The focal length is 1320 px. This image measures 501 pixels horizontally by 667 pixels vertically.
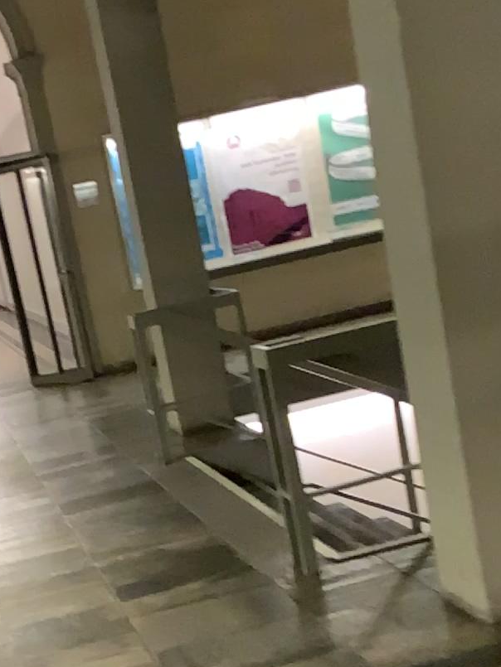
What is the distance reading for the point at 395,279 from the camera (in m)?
4.16

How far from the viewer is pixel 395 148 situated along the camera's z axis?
4100 millimetres

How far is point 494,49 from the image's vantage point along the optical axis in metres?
3.97

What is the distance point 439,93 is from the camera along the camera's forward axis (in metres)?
4.03

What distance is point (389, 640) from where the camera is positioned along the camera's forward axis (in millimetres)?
4161
